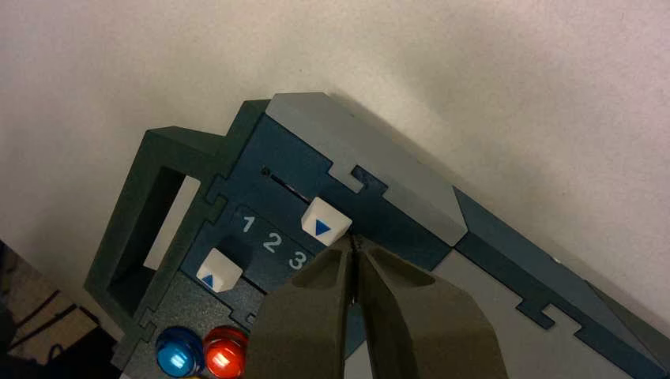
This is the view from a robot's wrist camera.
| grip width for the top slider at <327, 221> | 0.018 m |
